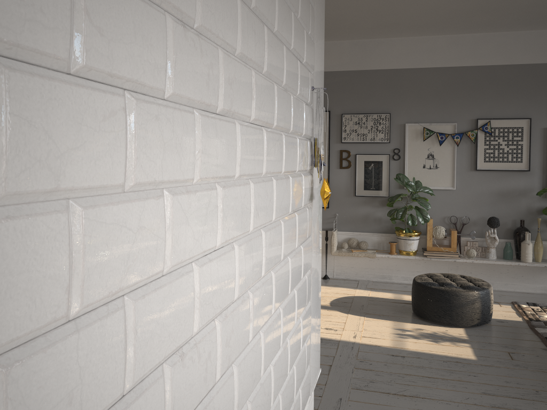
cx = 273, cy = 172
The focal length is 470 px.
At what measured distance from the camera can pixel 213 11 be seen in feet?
2.57

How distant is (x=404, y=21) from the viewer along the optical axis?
5100 millimetres

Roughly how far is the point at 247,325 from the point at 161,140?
1.74 feet

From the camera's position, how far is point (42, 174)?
412mm

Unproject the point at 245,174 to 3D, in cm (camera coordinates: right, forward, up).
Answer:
(-6, 97, 0)

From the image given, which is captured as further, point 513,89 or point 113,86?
point 513,89

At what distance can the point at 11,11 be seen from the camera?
375mm

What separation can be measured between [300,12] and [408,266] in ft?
16.0

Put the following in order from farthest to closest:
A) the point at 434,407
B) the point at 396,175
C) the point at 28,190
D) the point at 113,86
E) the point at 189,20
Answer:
the point at 396,175 > the point at 434,407 > the point at 189,20 > the point at 113,86 > the point at 28,190

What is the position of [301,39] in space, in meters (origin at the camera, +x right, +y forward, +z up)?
(0.09, 1.48, 0.42)

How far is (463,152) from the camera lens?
560 cm

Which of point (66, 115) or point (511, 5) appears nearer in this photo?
point (66, 115)

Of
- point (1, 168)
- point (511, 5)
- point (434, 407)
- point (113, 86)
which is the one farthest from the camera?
point (511, 5)

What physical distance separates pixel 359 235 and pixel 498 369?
2.67 metres

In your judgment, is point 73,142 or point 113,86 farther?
point 113,86

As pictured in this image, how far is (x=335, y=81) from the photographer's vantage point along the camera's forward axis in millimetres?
5968

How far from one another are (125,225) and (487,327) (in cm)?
447

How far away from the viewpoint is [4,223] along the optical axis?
37cm

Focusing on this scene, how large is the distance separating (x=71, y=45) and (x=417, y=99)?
5.67 meters

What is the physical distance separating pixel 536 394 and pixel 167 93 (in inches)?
133

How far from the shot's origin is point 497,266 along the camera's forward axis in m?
5.53

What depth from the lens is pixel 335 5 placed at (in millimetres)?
4588

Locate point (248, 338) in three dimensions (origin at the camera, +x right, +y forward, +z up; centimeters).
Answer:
(-5, 100, -35)
